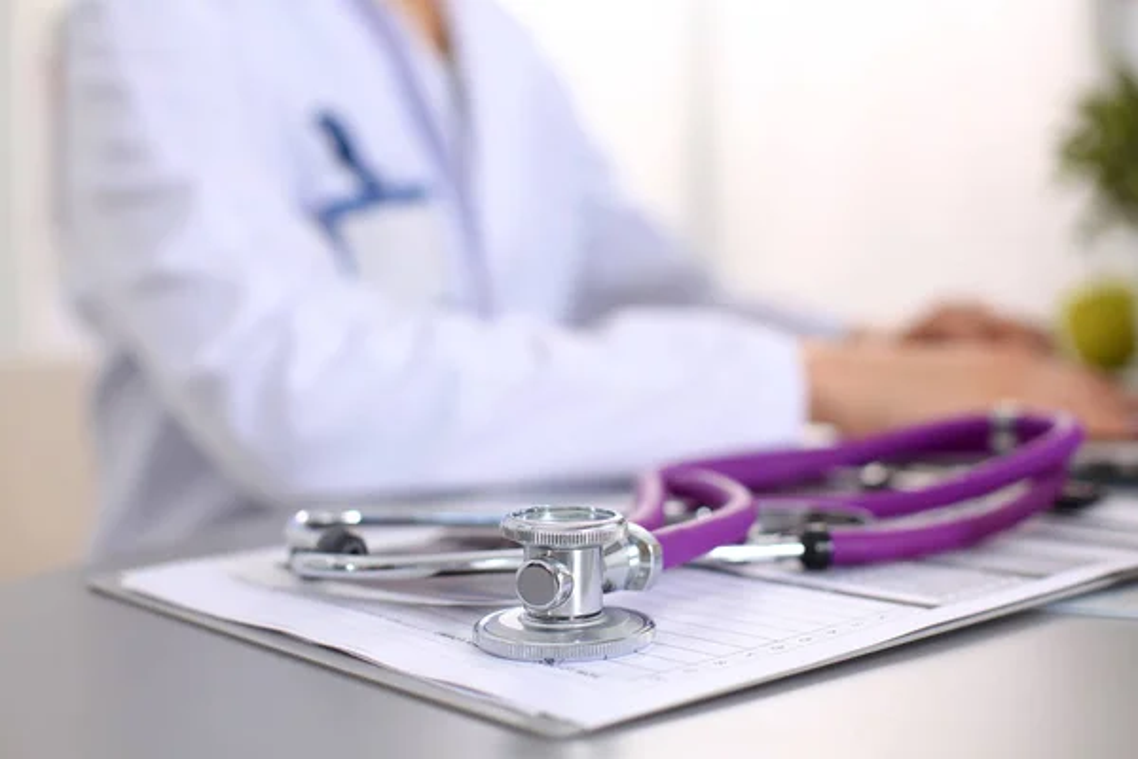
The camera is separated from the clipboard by 47.3 cm.
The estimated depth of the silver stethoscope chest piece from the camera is 51.5 cm.
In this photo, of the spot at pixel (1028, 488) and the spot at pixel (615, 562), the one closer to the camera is the spot at pixel (615, 562).
